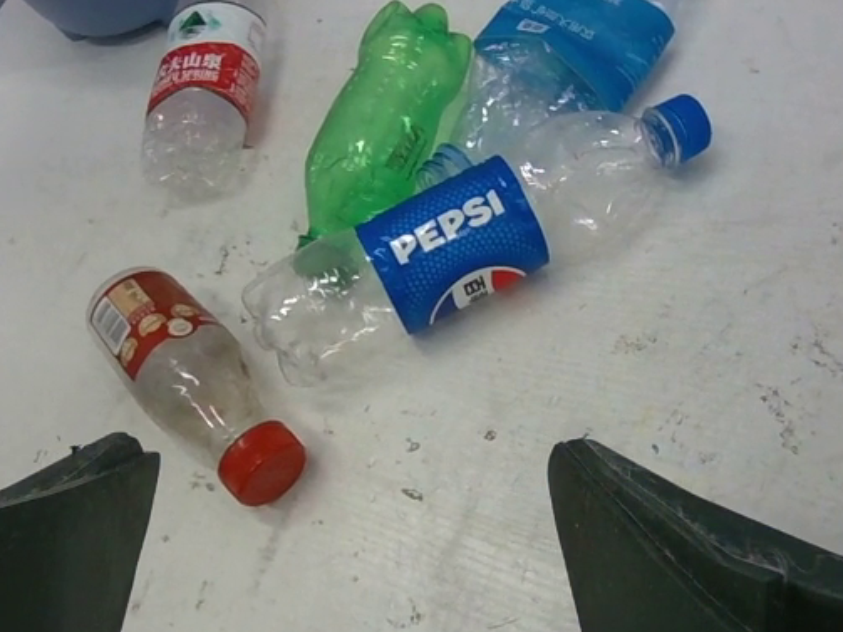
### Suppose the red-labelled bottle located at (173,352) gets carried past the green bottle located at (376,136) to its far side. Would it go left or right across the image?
right

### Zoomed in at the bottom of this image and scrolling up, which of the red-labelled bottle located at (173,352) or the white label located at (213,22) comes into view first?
the red-labelled bottle

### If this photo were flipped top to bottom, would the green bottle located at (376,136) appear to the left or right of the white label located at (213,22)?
right

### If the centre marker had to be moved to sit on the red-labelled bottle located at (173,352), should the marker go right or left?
left

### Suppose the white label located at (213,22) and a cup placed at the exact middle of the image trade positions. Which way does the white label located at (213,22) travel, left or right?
right

